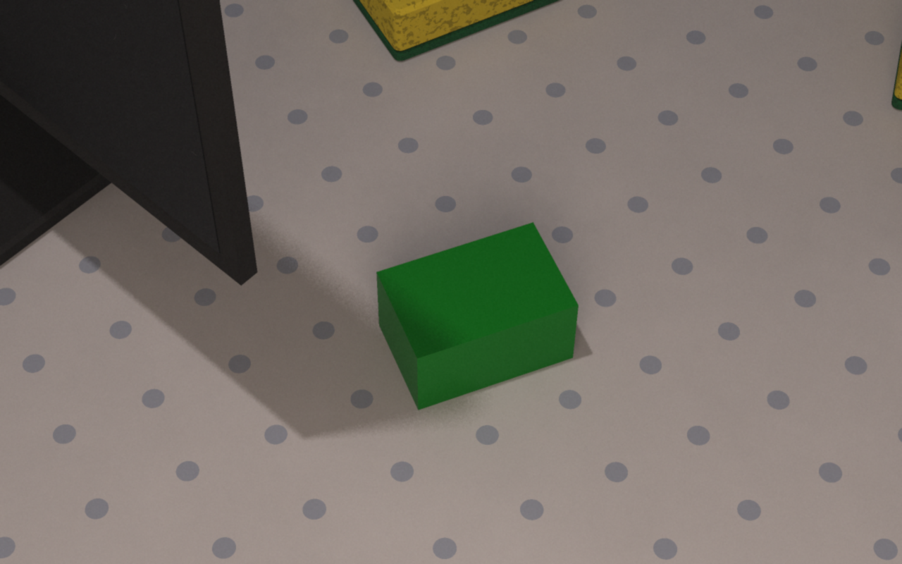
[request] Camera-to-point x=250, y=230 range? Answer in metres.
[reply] 0.61 meters
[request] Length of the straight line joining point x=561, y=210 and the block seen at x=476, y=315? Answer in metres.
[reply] 0.10 meters
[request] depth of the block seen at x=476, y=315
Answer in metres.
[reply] 0.70 meters
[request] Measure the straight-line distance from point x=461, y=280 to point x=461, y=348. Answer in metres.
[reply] 0.03 meters
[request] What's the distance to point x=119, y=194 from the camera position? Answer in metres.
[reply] 0.79 meters
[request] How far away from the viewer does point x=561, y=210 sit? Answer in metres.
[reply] 0.78 meters
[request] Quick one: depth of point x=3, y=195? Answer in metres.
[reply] 0.77 meters
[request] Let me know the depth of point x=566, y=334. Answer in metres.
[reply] 0.72 meters
